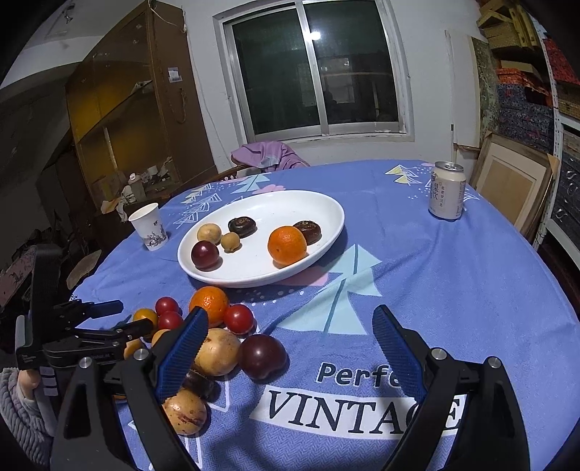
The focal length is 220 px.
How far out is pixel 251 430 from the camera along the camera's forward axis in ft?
0.42

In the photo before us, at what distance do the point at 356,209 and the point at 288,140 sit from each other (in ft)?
4.06

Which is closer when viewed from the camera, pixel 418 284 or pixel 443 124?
pixel 418 284

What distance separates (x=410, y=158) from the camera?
47.68 inches

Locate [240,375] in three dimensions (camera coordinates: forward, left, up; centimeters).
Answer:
(17.2, 4.5, -11.4)

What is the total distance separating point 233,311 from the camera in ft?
0.68

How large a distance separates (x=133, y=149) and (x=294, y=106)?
4.476 feet

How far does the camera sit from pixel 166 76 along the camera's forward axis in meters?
0.86

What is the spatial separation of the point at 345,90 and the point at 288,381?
1.56 metres

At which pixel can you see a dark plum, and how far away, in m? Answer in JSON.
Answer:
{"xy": [262, 357], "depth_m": 0.156}

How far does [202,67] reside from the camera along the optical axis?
106.3 cm

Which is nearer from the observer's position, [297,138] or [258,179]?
[258,179]

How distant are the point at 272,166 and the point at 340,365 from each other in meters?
1.11

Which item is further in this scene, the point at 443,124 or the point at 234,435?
the point at 443,124

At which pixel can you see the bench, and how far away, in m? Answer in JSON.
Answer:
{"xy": [453, 290], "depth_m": 0.196}

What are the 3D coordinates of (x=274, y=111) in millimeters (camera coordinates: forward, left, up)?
(1360, 120, 960)

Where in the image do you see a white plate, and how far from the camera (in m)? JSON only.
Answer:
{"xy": [326, 203], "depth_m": 0.359}

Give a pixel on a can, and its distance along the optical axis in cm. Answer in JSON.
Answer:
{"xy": [447, 191], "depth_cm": 28.2}

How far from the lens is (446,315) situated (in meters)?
0.17

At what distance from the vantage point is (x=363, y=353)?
171 mm

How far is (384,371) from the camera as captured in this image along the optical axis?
15.0 centimetres
